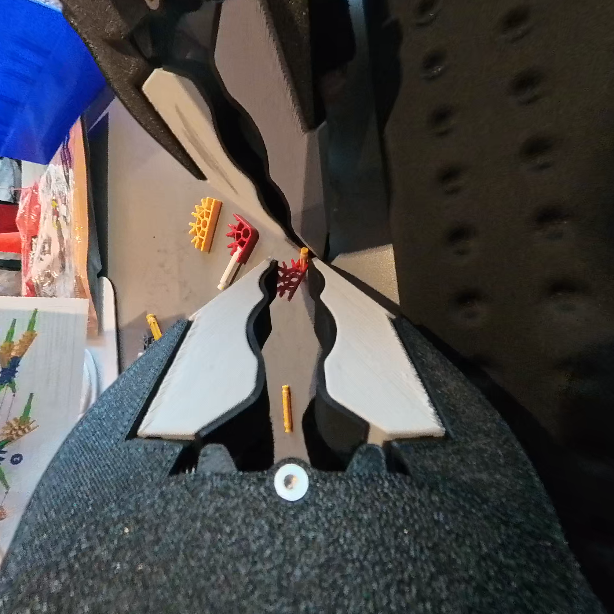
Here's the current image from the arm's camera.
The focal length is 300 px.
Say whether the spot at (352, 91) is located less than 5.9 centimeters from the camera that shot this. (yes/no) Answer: no
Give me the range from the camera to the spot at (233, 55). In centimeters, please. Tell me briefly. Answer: The spot at (233, 55) sits about 9.2 centimeters away.
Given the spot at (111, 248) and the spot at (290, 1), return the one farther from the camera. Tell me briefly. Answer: The spot at (111, 248) is further away.
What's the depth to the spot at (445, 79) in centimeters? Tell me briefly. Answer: 10.3 centimeters or so.
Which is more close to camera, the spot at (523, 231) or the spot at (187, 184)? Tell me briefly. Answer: I'd say the spot at (523, 231).
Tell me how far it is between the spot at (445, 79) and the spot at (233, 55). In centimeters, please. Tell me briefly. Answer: Roughly 7.4 centimeters.
